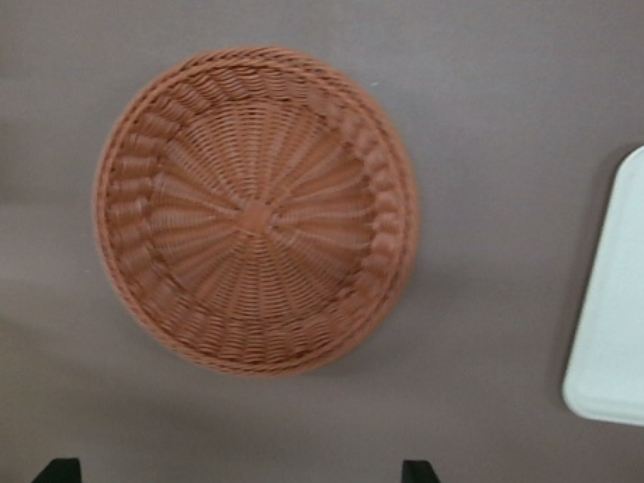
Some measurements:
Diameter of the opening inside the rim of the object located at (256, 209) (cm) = 27.4
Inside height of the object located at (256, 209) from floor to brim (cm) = 4.8
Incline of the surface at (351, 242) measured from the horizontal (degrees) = 4
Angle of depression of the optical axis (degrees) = 80
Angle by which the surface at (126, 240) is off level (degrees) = 57
